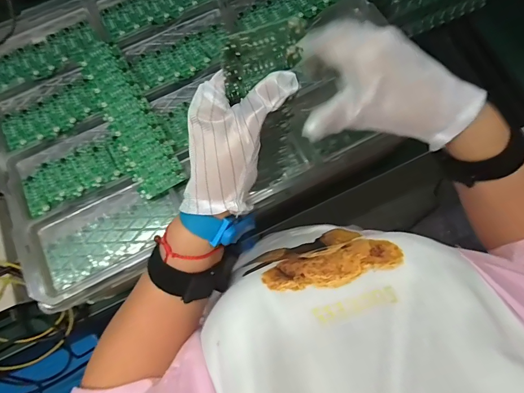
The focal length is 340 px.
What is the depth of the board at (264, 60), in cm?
23.4
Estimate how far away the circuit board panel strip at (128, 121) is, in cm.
44.2
